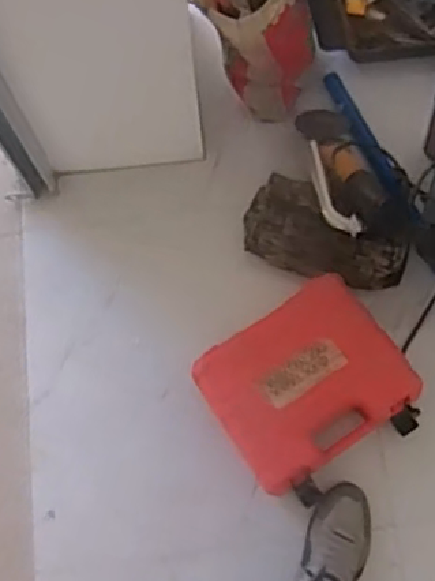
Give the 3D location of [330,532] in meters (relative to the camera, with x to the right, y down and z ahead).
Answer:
(0.176, 0.375, 1.210)

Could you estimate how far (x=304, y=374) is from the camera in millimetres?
1250

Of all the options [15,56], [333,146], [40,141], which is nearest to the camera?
[15,56]

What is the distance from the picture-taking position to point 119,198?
147.2 cm

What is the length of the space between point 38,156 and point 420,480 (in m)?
0.84

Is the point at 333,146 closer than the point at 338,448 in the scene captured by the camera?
No

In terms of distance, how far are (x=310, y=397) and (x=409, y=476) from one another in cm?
22.0

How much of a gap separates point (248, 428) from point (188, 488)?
7.12 inches

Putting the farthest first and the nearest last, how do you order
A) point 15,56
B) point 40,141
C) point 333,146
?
point 333,146 → point 40,141 → point 15,56

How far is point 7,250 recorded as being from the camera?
4.730 feet

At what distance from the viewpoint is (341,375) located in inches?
49.27

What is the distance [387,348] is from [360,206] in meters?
0.25

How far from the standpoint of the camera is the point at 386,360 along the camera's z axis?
4.103 ft

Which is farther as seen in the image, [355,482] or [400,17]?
[400,17]

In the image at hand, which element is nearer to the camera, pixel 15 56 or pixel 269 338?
pixel 15 56

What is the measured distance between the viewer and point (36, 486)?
1315 millimetres

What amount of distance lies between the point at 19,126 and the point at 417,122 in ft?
2.40

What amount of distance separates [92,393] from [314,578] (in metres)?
0.48

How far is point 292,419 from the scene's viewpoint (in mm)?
1245

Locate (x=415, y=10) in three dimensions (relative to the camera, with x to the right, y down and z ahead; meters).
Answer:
(0.395, -0.560, 1.517)

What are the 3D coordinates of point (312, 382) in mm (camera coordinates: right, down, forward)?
(154, 148, 1250)

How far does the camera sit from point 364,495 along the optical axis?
4.162 ft

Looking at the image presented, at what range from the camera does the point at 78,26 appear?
3.600 feet
